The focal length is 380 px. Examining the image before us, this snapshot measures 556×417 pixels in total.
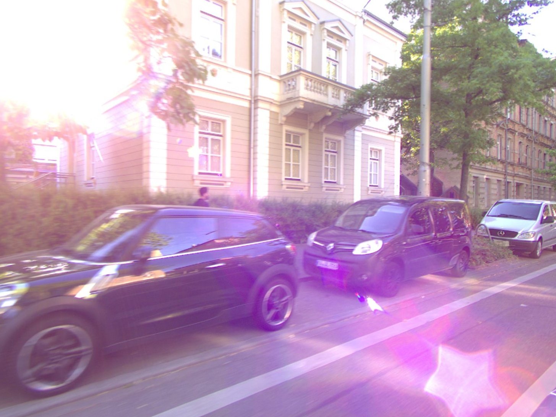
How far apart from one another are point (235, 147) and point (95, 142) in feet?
19.4

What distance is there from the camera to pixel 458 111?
13.4 meters

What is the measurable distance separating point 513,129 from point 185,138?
30.2 metres

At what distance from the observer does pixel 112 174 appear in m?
13.0

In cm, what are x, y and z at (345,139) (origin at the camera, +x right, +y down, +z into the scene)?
(286, -287, 1645)

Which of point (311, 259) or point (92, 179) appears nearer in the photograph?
point (311, 259)

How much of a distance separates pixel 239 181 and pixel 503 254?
8.42 metres

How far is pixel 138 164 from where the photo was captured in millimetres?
11357

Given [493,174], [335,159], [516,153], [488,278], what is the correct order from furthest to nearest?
1. [516,153]
2. [493,174]
3. [335,159]
4. [488,278]

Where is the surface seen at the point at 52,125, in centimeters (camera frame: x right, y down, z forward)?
(-755, -267, 1231)

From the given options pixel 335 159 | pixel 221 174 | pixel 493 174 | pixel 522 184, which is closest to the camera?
pixel 221 174

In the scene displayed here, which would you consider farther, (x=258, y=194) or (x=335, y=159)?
(x=335, y=159)

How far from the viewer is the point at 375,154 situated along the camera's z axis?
18985 millimetres

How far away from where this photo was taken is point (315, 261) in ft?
23.7

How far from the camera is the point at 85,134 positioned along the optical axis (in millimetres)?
15310

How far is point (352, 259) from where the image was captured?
6.61 metres

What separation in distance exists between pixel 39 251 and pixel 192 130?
8.01m

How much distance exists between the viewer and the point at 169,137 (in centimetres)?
1105

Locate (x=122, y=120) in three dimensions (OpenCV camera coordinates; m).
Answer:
(-5.17, -2.82, 12.31)

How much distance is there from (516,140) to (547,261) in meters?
24.8

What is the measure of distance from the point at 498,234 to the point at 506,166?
68.8 ft

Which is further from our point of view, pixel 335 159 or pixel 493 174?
pixel 493 174

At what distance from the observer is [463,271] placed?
891 centimetres
